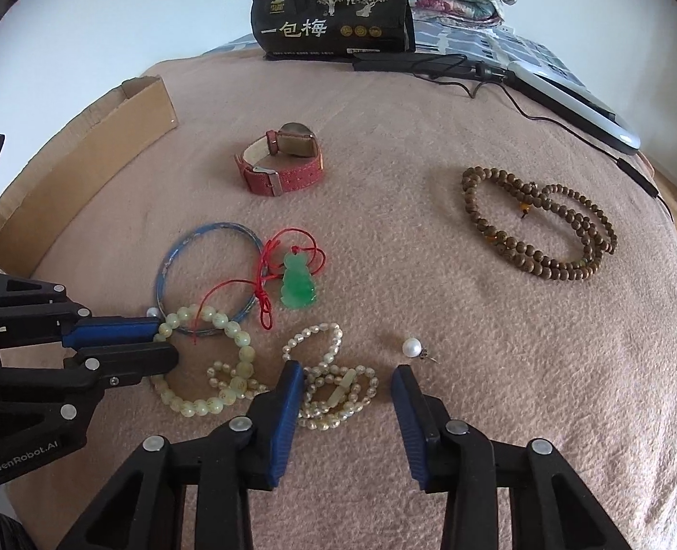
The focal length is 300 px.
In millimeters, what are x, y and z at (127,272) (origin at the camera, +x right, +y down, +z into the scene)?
(-139, -4, 158)

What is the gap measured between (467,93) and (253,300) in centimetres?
32.5

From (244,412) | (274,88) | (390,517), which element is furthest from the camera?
(274,88)

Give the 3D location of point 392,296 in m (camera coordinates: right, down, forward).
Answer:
(0.026, 0.010, 0.138)

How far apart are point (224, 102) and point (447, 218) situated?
28.5 centimetres

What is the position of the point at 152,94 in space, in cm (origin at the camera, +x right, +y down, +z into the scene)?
(-18.8, -18.5, 21.1)

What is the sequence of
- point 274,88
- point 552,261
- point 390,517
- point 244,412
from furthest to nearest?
1. point 274,88
2. point 552,261
3. point 244,412
4. point 390,517

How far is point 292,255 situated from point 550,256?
0.153m

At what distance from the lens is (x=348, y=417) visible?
11.1 centimetres

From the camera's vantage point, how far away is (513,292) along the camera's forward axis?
0.135 meters

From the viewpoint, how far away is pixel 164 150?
23.6cm

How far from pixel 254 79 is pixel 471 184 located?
32.0 centimetres

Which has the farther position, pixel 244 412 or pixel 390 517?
pixel 244 412

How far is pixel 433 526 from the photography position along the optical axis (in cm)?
8.2

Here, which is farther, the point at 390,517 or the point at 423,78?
the point at 423,78

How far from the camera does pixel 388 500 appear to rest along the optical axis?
0.091 m

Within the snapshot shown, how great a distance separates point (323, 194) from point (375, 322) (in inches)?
3.53

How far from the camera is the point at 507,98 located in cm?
27.5

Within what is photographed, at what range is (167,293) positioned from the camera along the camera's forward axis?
147mm

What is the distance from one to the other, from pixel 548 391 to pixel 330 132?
232mm

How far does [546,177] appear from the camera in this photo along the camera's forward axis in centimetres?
18.7

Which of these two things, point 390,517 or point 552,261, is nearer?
point 390,517

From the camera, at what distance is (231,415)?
11.2cm
